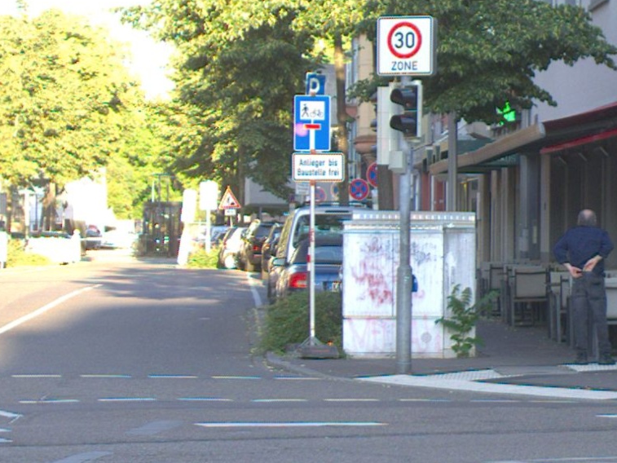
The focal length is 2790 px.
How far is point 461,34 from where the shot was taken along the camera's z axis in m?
28.4

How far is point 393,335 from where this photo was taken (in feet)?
103

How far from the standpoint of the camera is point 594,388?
88.4 ft

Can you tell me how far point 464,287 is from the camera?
31.4 metres

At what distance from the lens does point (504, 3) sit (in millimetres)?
33373

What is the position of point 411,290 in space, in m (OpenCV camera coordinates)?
(1.15, 0.66, 31.41)

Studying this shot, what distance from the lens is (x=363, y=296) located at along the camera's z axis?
34.4 meters

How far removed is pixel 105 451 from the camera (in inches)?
725

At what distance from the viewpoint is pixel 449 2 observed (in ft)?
106

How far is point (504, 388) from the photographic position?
27.2 meters
